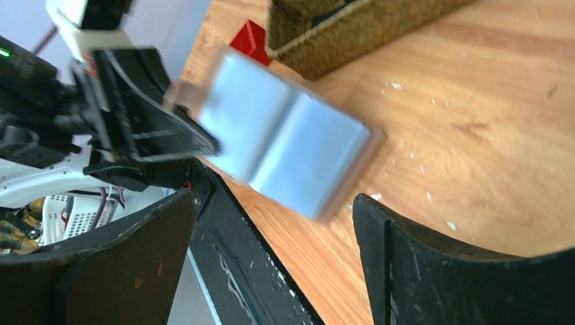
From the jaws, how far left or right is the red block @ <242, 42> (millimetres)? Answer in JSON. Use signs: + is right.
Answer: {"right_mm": -58}
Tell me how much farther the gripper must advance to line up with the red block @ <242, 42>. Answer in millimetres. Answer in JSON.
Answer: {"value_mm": 327}
